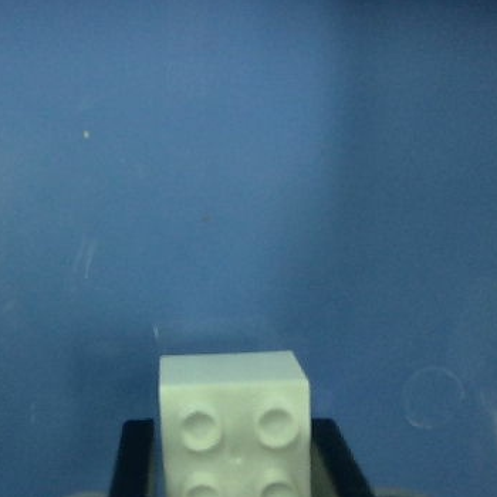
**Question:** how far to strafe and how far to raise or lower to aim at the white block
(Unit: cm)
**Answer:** The gripper is lined up with the white block once it moves 0.0 cm right and 1.9 cm up.

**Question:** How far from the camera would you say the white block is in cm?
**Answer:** The distance between the lens and the white block is 14.3 cm.

